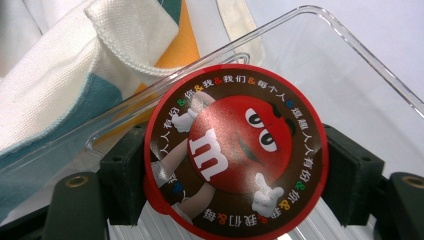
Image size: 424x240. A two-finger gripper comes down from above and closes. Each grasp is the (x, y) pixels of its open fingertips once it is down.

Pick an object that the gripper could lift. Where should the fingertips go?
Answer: [[231, 54], [285, 33]]

